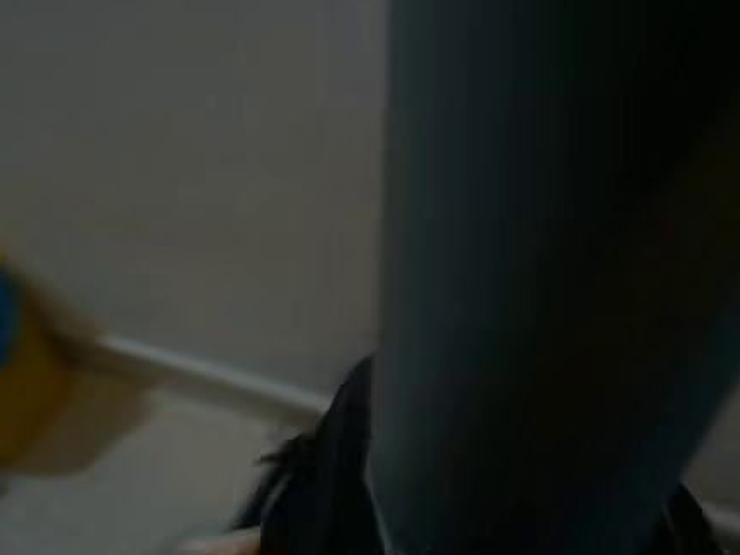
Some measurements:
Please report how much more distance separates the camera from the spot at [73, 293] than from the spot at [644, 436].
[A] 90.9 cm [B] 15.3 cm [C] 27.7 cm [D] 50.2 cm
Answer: A
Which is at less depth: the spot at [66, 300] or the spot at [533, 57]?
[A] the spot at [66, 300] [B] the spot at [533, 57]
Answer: B
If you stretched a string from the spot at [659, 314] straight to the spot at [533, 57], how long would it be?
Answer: 1.9 cm
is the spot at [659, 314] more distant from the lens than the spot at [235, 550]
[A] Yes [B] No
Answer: B
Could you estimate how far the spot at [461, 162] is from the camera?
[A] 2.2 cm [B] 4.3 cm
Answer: B
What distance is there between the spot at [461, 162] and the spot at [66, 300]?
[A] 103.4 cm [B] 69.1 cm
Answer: A
